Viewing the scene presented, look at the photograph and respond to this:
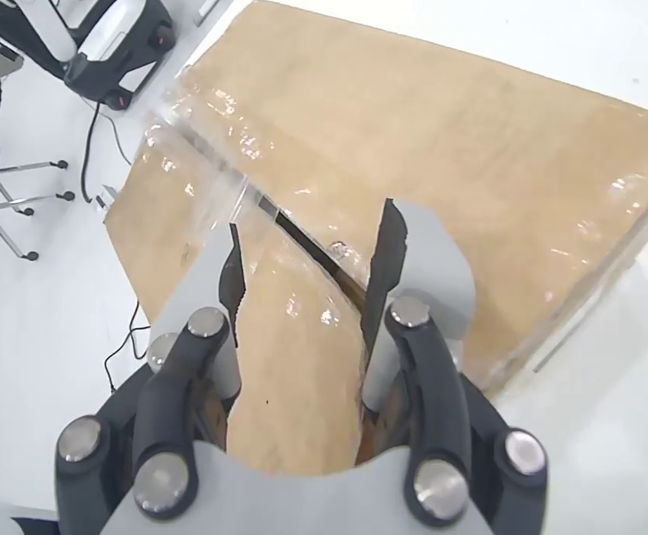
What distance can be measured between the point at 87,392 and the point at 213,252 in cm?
184.2

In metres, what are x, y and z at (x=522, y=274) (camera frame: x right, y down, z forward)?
(0.068, 0.002, 0.128)

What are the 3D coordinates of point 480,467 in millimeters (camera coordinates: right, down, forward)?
(28, 36, 70)

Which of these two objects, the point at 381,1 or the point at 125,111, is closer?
the point at 381,1

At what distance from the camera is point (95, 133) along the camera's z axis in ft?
6.823

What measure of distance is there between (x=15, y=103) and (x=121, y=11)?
1991 millimetres

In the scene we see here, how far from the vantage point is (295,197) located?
0.615 feet

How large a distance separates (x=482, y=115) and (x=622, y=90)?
211mm

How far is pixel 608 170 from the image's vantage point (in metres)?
0.124

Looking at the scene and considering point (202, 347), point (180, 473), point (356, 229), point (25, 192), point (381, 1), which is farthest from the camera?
point (25, 192)

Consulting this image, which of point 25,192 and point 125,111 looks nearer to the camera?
point 125,111

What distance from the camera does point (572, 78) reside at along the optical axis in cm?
28.8

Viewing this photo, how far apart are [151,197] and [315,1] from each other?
1.346 feet

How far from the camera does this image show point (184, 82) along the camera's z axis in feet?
0.910

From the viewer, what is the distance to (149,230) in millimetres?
267

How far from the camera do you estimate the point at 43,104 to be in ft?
8.412

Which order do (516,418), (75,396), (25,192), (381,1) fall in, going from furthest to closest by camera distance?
(25,192)
(75,396)
(381,1)
(516,418)

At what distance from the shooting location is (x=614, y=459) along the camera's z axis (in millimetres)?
233

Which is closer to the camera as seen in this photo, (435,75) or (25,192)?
(435,75)

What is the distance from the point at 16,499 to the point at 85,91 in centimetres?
201.3

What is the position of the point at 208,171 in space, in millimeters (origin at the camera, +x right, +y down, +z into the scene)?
(-77, -63, 236)

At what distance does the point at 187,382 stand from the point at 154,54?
7.529ft

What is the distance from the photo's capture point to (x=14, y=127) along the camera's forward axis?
8.959 ft
